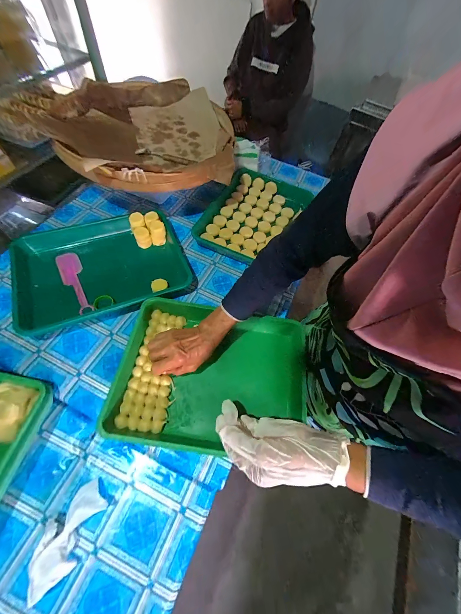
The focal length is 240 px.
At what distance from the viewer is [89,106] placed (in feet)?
2.356

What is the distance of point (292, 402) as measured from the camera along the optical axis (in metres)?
0.500

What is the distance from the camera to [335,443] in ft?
1.059

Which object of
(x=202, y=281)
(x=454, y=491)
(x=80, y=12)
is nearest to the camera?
(x=454, y=491)

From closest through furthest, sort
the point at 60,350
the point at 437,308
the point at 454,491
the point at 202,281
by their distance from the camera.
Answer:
1. the point at 437,308
2. the point at 454,491
3. the point at 60,350
4. the point at 202,281

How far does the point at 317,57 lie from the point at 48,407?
2.014 metres

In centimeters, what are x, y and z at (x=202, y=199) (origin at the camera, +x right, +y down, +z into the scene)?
(-8.7, -34.6, 75.8)

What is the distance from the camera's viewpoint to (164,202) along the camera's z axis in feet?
2.409

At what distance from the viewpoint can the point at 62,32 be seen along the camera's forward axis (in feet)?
3.806

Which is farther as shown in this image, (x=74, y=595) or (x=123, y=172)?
(x=123, y=172)

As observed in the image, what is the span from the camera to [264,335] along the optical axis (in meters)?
0.560

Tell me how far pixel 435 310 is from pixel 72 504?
0.581m

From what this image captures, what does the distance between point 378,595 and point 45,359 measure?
55.69 inches

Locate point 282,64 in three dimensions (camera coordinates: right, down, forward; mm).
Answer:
(290, -1344, 1264)

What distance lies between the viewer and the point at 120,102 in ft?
2.672

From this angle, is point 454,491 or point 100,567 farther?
point 100,567

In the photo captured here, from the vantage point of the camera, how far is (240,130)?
1.470 m

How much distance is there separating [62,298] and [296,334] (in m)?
0.560

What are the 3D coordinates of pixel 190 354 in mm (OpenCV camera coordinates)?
(-71, 84, 446)

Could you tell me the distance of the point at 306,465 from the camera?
307 millimetres

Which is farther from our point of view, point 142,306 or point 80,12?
point 80,12

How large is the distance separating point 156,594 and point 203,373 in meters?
0.330

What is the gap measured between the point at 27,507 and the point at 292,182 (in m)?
1.041
